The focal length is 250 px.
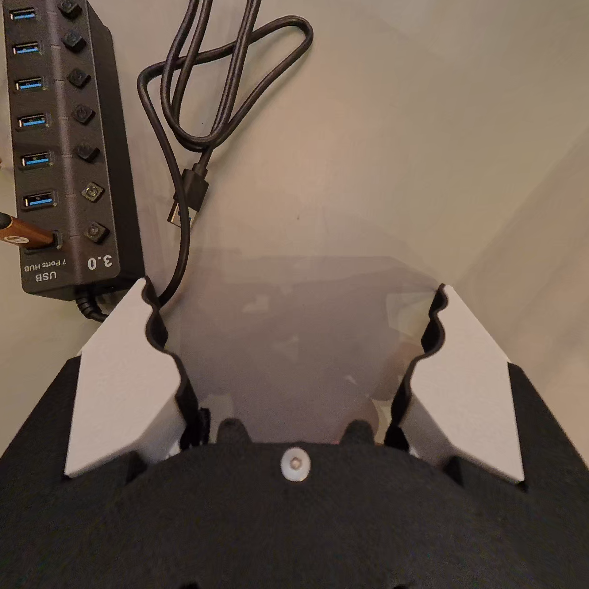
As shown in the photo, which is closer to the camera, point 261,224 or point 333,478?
point 333,478

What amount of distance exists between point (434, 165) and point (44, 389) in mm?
254

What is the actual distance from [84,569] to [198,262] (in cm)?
12.3

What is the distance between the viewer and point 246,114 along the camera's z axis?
0.155 m

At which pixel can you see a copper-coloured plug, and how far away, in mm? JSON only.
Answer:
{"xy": [28, 236], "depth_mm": 104}

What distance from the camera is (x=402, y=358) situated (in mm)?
136

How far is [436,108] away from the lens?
0.158 meters

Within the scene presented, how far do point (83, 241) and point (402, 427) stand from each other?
0.154 metres

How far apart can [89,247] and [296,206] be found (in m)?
0.108

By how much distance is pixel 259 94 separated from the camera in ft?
0.495

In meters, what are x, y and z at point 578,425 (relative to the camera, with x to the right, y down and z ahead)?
(0.151, 0.069, 0.131)

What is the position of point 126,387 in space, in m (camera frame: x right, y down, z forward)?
(-0.047, 0.026, 0.068)

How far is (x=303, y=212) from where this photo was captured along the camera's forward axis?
0.147m

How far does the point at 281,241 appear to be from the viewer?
0.144 meters

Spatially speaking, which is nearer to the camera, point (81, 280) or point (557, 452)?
point (557, 452)

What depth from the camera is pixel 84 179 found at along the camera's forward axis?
0.123 m

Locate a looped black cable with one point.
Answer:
[223,82]

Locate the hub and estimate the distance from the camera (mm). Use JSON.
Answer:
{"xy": [67, 143], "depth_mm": 125}

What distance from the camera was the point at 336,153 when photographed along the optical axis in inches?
6.01

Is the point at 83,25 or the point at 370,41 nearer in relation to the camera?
the point at 83,25
